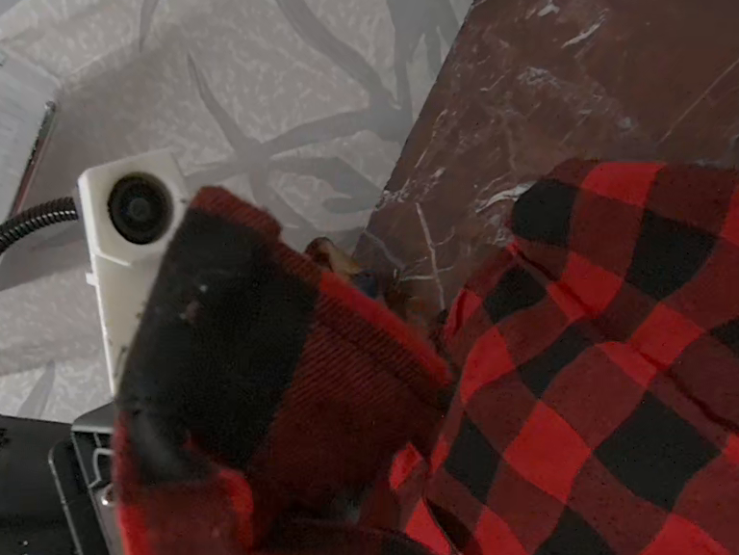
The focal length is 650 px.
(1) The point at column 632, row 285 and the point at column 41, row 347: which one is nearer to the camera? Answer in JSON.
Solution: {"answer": "point at column 632, row 285"}
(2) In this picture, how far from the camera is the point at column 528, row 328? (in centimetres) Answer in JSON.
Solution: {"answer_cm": 41.6}
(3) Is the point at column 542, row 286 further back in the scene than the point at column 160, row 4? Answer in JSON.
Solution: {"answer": false}
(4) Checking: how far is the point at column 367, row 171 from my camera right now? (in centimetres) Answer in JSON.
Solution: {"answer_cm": 76.4}
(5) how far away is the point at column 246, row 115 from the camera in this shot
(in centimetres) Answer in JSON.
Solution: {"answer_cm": 69.6}
